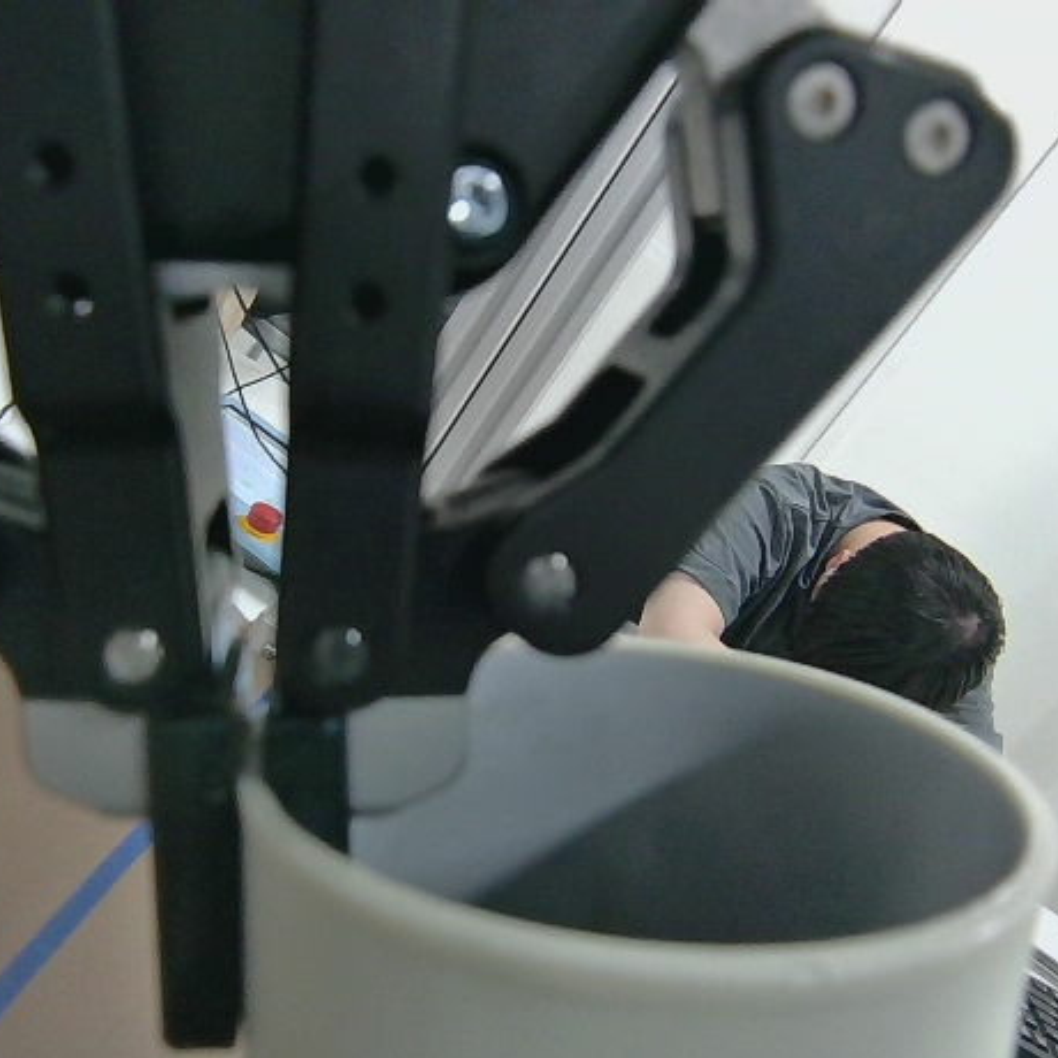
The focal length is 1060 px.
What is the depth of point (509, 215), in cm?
9.0
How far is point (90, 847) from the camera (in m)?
0.446
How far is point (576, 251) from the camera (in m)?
0.522
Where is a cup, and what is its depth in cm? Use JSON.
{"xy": [698, 875], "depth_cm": 15.5}
